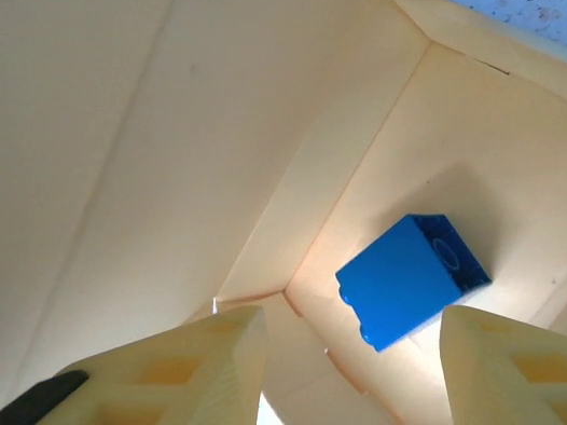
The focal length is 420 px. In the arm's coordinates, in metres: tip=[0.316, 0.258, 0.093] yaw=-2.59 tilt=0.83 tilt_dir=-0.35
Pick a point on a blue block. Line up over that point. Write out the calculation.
Blue block: at (412, 279)
Going straight down, the gripper lands at: (441, 299)
Error right in the picture: about -0.009 m
Error up in the picture: about 0.006 m
Picture right, in the arm's axes = (cos(yaw), sin(yaw)) = (cos(-2.59), sin(-2.59)) = (-0.852, -0.524)
Picture up, in the arm's axes = (-sin(yaw), cos(yaw)) = (0.524, -0.852)
Move = error right * picture right + error up * picture up = -0.009 * (-0.852, -0.524) + 0.006 * (0.524, -0.852) = (0.011, 0.000) m
New position = tip + move = (0.316, 0.258) + (0.011, 0.000) = (0.327, 0.258) m
Length of the move = sqrt(0.011^2 + 0.000^2) = 0.011 m
Lined up before moving (within 0.02 m)? 0.011 < 0.02, so yes
